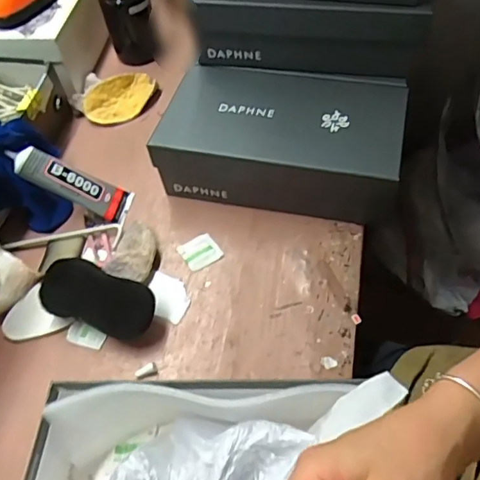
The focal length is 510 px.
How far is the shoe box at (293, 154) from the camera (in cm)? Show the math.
Endpoints: (147, 142), (400, 168)
True span ≈ 33.5 cm
Apparent span = √((400 - 147)² + (168 - 142)²) = 254 px
Depth = focal length · true span / apparent span = 510 · 33.5 / 254 = 67.3 cm
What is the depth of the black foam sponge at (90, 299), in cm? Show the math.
Endpoints: (42, 277), (152, 320)
True span ≈ 13.0 cm
Apparent span = √((152 - 42)² + (320 - 277)²) = 118 px
Depth = focal length · true span / apparent span = 510 · 13.0 / 118 = 56.2 cm
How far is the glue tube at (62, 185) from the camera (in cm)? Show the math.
Endpoints: (6, 153), (128, 210)
True span ≈ 17.0 cm
Apparent span = √((128 - 6)² + (210 - 153)²) = 135 px
Depth = focal length · true span / apparent span = 510 · 17.0 / 135 = 64.2 cm
